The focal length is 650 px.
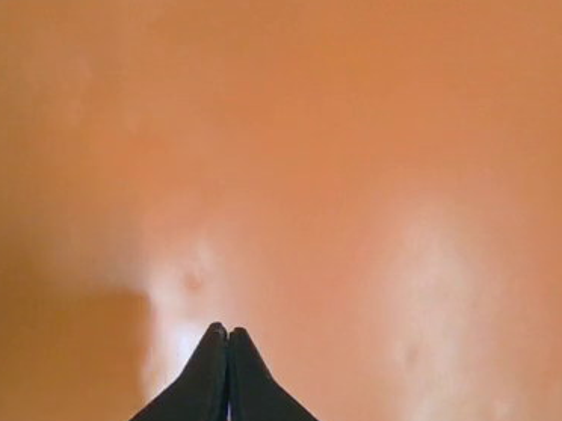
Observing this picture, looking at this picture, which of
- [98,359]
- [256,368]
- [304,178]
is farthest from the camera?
[304,178]

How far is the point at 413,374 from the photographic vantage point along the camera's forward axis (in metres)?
0.221

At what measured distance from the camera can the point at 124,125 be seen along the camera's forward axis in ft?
0.625

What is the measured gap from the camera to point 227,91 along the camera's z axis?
20.2 centimetres

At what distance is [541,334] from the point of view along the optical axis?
23.9 cm

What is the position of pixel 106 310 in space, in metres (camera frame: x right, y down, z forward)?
(-0.052, 0.030, 0.188)

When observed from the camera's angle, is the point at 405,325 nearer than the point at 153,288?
No

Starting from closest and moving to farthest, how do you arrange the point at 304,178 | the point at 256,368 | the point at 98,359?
the point at 256,368
the point at 98,359
the point at 304,178

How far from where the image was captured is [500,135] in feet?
0.766

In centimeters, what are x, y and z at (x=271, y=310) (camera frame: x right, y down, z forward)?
(-0.3, 3.2, 20.4)

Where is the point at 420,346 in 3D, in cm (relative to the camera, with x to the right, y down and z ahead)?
(4.7, 4.7, 22.2)

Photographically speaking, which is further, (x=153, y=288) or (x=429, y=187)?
(x=429, y=187)

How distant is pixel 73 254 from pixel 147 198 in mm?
27

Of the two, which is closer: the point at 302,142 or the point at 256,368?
the point at 256,368

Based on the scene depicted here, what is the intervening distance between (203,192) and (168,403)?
0.351 feet

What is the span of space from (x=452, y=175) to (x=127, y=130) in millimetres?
110

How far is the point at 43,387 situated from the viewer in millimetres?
182

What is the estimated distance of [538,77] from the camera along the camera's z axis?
239 mm

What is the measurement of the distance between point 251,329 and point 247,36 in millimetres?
91

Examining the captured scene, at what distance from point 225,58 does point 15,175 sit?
72 millimetres

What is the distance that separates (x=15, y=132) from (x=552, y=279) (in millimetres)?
189

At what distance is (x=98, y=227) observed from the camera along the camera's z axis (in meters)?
0.188

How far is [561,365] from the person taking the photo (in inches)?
9.51
